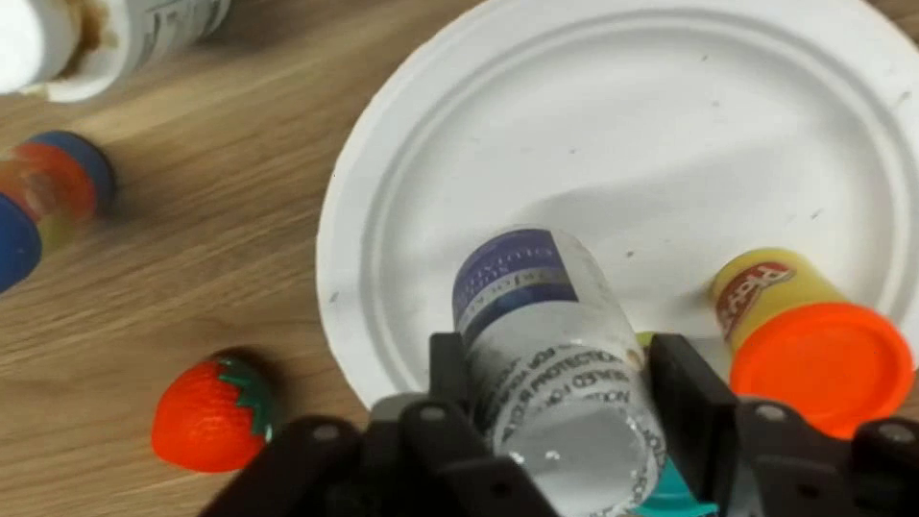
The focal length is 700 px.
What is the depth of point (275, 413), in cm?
28.4
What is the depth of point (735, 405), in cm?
13.0
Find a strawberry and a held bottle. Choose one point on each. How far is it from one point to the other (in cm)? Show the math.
Strawberry: pixel (208, 415), depth ≈ 26.4 cm
Held bottle: pixel (558, 367), depth ≈ 14.5 cm
Gap across the image ≈ 11.4 cm
Depth gap = 26.4 - 14.5 = 11.9 cm
Distance = √(gap across the image² + depth gap²) = √(11.4² + 11.9²) = 16.5 cm
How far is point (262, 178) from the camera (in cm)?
25.4
